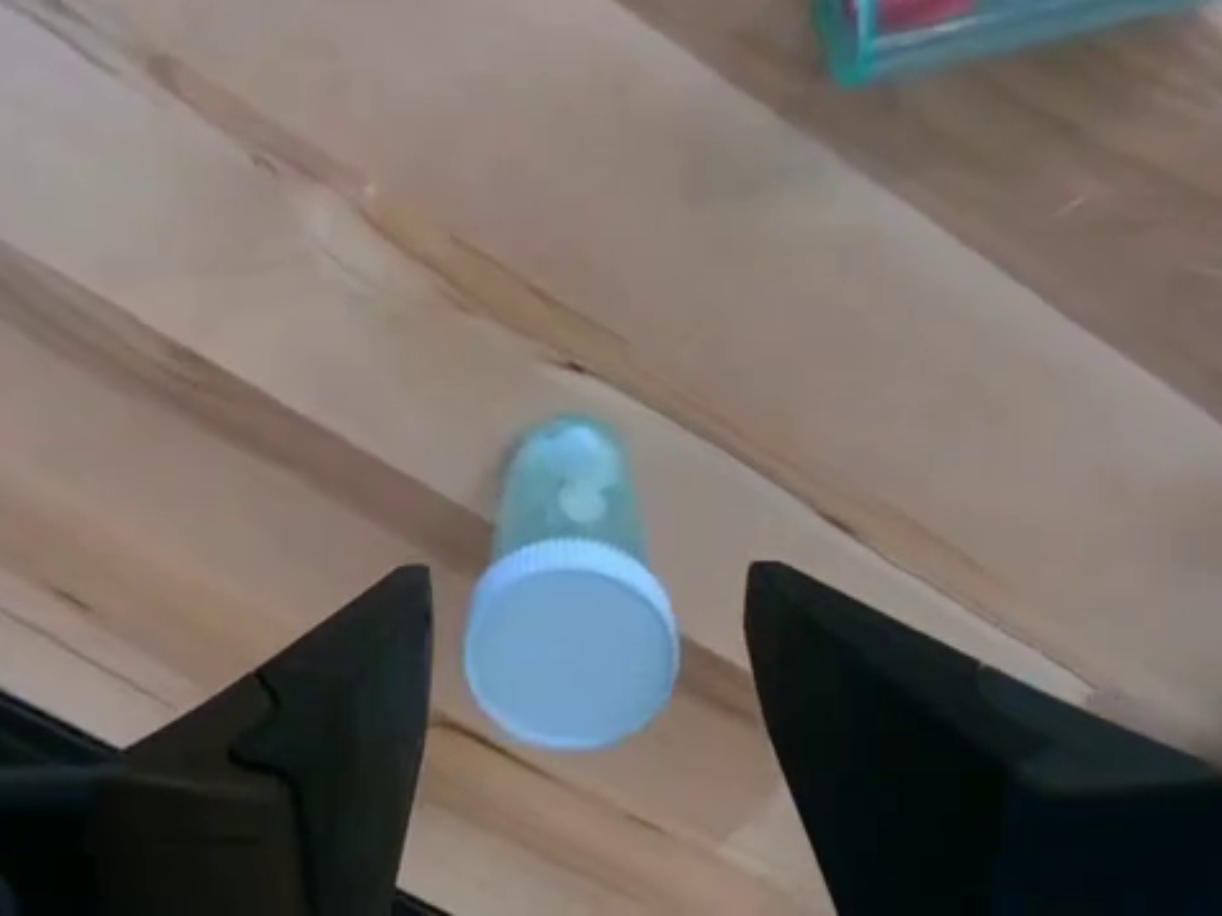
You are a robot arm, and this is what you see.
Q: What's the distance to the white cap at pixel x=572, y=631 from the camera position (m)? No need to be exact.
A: 0.10 m.
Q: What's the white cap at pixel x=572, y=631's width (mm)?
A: 25 mm.
